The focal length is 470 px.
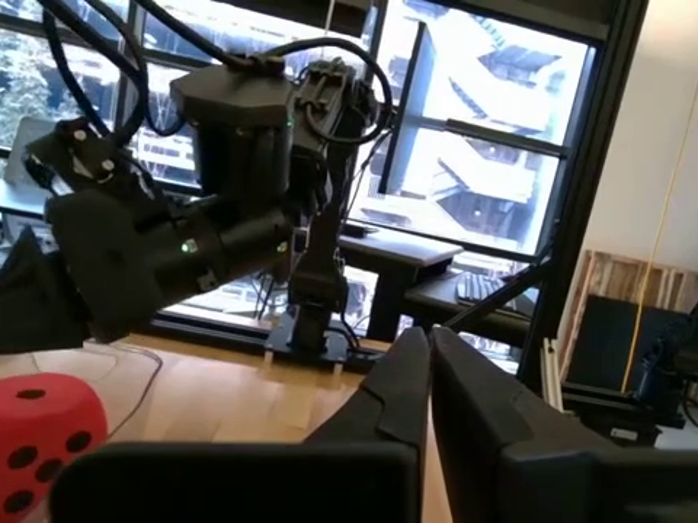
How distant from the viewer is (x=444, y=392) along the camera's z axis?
0.281 ft

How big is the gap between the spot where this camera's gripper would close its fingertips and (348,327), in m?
0.651

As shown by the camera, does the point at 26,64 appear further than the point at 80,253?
Yes

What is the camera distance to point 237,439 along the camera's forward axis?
0.509 m

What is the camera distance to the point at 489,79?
2382mm

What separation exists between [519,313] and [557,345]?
217mm

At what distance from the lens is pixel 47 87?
8.096 ft

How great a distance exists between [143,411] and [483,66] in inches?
93.01

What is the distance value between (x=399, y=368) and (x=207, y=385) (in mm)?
581

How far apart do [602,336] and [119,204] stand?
2.738 m

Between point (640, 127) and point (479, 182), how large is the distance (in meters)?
0.844

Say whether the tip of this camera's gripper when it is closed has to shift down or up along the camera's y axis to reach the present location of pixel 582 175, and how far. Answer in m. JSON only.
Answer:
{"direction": "up", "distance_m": 0.144}

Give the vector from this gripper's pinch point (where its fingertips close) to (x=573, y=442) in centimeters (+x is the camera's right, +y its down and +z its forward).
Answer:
(1.1, 0.2, -5.3)

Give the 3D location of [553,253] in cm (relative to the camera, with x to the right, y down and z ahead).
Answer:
(30.7, -1.2, 68.8)

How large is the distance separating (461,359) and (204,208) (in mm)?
232

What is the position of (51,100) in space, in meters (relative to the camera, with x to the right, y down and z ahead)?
(-1.509, -0.817, 2.477)

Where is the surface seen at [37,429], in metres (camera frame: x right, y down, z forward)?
(-0.215, 0.116, 0.334)

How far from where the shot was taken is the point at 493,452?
6.1 cm

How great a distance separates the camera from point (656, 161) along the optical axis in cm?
231.2

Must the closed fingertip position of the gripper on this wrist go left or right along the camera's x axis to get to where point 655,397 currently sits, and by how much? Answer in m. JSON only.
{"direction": "right", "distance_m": 0.484}

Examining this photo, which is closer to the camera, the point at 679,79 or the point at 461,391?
the point at 461,391

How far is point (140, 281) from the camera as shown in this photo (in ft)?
0.836

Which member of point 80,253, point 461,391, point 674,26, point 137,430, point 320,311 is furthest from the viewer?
point 674,26

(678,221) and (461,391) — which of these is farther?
(678,221)

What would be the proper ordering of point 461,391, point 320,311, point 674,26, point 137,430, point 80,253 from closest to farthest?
point 461,391 < point 80,253 < point 137,430 < point 320,311 < point 674,26

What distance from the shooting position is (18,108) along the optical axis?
8.158 ft

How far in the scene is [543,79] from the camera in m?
2.371
